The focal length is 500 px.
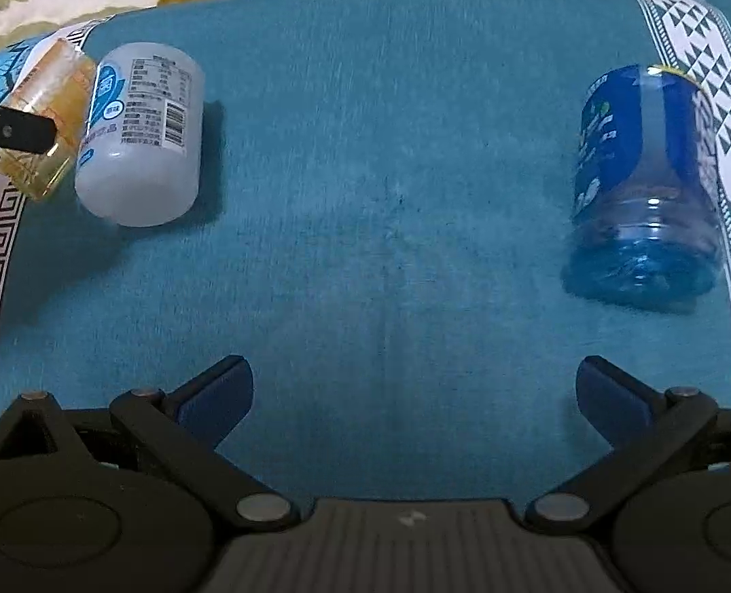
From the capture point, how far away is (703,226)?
15.1 cm

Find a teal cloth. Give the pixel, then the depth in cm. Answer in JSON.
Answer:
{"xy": [390, 150], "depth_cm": 24.1}

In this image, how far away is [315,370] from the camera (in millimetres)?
214

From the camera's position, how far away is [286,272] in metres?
0.229

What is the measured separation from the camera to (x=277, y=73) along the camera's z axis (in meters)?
0.265

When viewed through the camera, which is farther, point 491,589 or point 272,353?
point 272,353

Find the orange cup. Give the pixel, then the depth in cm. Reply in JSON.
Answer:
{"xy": [66, 88], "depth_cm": 21.9}

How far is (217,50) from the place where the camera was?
0.277 metres

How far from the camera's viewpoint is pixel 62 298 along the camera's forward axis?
239mm

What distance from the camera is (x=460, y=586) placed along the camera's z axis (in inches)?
1.84

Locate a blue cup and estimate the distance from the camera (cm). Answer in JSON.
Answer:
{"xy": [641, 190], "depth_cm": 15.8}

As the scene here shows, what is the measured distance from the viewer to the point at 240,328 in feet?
0.734

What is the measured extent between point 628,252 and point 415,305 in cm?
9.2

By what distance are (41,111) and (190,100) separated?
0.289 ft

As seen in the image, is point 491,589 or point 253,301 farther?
point 253,301

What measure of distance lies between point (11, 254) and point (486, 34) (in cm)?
31.3

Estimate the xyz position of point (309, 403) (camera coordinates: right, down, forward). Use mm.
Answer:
(-24, 45, 211)

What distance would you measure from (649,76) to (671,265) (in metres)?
0.079

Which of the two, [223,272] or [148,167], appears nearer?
[148,167]

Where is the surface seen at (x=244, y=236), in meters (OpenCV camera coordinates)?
(-0.058, -0.028, 0.237)
